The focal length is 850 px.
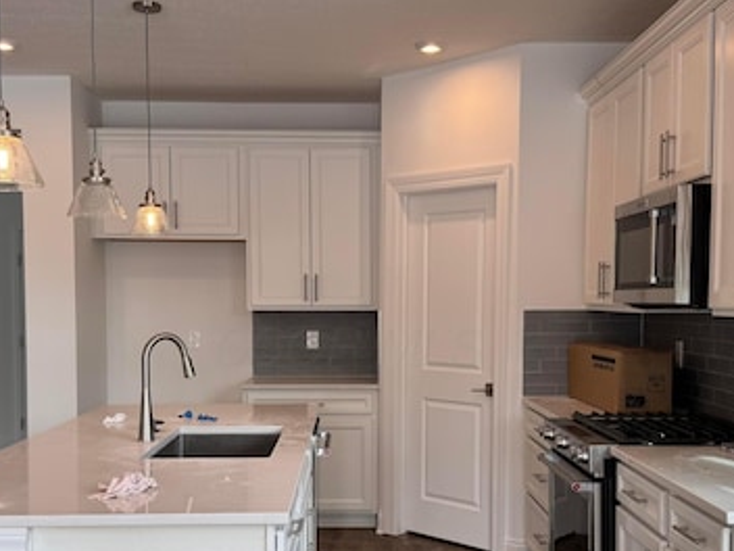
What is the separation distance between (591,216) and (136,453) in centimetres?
251

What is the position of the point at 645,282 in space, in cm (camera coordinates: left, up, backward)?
(-106, -3, -325)

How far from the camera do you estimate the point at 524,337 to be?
439 cm

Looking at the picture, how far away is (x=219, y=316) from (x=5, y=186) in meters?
3.22

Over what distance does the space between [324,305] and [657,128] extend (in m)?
2.53

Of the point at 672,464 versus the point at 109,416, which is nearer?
the point at 672,464

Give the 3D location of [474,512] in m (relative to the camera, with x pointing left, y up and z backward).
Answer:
(-0.59, -1.30, -4.56)

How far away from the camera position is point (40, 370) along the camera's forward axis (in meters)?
4.91

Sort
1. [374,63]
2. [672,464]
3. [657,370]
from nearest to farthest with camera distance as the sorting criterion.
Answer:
1. [672,464]
2. [657,370]
3. [374,63]

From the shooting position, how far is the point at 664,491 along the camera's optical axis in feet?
7.94

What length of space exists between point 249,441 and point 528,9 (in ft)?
7.49

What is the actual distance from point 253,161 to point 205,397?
62.7 inches

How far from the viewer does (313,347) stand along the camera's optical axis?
561cm

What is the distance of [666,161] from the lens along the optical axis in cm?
324

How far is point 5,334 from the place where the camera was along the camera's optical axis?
7.17 m

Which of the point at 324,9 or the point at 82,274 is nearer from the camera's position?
the point at 324,9

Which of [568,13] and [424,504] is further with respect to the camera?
[424,504]

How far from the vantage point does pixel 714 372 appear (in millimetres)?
3578

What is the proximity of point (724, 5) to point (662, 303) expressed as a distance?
1.00m

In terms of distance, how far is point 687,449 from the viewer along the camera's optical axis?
279 cm

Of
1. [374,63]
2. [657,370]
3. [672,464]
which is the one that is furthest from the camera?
[374,63]

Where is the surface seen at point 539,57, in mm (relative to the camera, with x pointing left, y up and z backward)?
(-876, 1102, -4451)

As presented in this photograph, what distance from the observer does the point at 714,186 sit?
2.83 m
